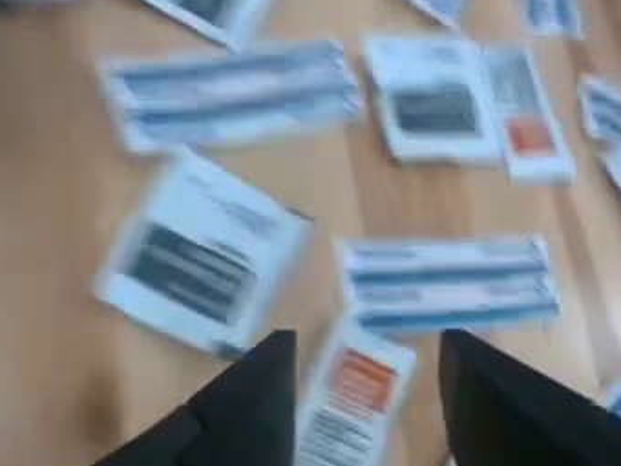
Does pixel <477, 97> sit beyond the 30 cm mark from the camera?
No.
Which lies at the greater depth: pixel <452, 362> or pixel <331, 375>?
pixel <331, 375>
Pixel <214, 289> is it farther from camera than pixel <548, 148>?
No.
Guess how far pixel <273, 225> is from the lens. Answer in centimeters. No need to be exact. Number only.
20
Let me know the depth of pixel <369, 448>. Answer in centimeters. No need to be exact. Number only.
19
